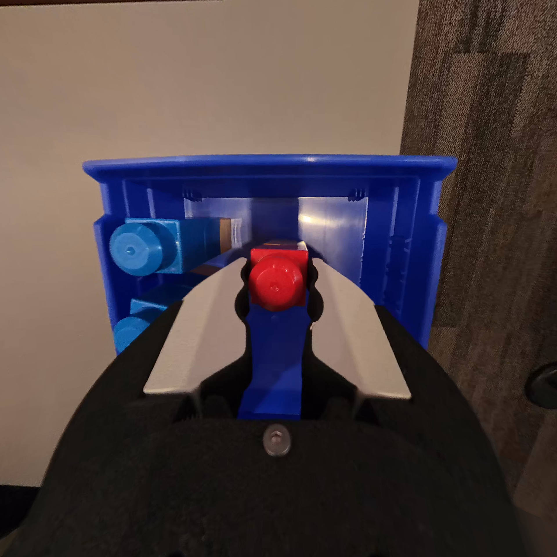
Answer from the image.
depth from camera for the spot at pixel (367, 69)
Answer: Approximately 20.3 centimeters.
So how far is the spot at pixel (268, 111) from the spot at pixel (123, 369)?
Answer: The distance is about 23.5 centimeters.
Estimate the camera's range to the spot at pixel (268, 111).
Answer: About 21.4 centimeters from the camera.
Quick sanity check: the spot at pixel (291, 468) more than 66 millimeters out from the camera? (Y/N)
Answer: N
